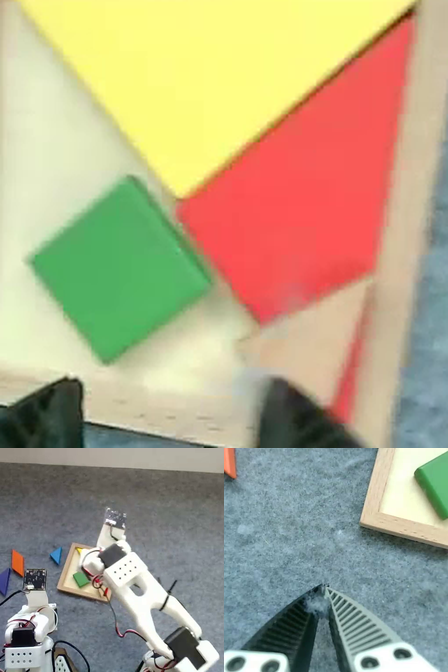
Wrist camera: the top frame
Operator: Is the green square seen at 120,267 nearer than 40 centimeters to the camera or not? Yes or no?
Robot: Yes
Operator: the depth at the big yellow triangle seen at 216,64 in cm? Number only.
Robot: 18.7
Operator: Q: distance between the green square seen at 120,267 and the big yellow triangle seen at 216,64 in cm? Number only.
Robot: 5.4
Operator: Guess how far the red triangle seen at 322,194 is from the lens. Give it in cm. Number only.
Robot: 18.7
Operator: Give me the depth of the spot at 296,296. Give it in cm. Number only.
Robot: 19.0
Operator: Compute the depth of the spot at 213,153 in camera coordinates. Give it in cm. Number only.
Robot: 18.9
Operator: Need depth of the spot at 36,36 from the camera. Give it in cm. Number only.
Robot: 20.0
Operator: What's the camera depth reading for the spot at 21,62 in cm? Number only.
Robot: 20.2
